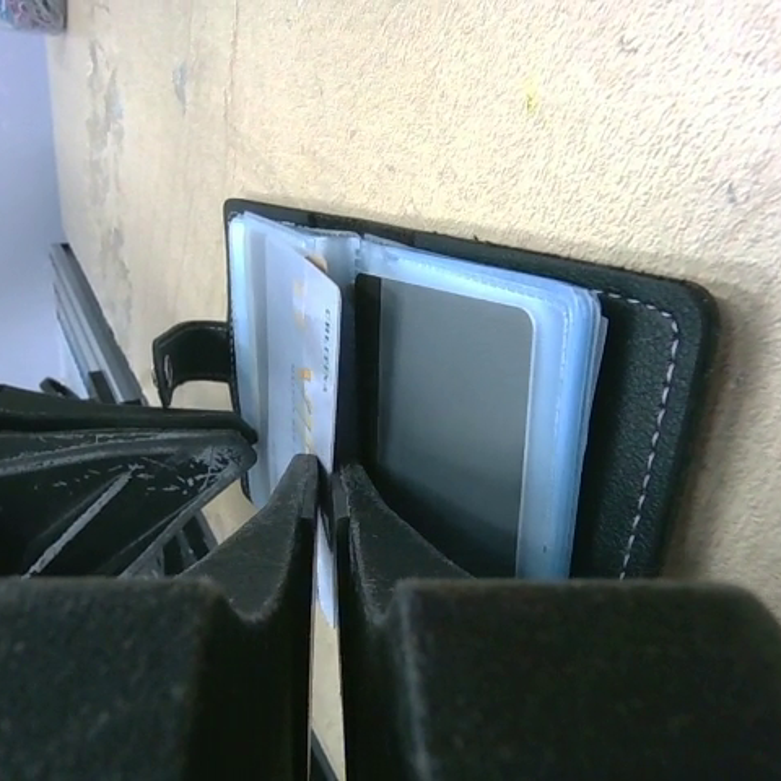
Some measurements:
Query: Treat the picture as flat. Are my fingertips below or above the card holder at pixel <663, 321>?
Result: below
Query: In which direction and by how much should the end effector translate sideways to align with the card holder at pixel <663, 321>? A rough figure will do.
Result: right: 40 millimeters
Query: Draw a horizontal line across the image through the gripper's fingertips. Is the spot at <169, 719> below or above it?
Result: below
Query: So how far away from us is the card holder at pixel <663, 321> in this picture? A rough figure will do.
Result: 74 millimeters
